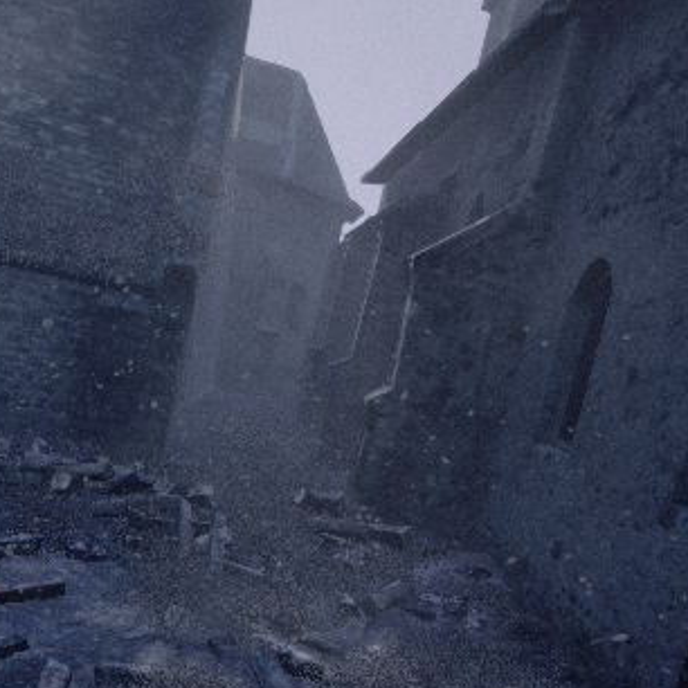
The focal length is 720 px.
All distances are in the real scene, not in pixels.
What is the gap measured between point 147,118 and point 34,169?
2.72 m

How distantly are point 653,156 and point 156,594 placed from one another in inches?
249

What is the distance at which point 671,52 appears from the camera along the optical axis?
7.33 meters

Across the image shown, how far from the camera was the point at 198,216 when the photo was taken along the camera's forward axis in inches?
469

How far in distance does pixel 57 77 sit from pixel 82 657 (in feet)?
37.1

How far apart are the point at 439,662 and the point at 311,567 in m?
2.25

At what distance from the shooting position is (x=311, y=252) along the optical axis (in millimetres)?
27987

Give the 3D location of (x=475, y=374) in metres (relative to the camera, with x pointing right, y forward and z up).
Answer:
(1.74, 9.33, -0.44)

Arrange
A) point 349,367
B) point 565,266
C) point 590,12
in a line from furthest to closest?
point 349,367 > point 590,12 > point 565,266

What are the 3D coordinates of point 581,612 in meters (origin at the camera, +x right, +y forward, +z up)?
(2.22, 6.23, -2.50)

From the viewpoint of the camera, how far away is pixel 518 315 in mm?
9290

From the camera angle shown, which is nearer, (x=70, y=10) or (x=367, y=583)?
(x=367, y=583)

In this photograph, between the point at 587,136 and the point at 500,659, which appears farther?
the point at 587,136

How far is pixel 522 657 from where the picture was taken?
6237 mm

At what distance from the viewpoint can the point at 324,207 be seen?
28.1m

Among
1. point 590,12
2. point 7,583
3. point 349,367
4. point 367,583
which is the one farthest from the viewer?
point 349,367

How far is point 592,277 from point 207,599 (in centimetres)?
535

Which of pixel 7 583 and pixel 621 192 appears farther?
pixel 621 192

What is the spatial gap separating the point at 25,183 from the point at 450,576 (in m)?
8.29

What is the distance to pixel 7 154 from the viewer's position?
11.8 meters

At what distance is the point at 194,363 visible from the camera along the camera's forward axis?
62.6ft

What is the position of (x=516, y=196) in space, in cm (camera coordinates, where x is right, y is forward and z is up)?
(232, 986, 188)

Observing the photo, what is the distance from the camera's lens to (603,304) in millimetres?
7801
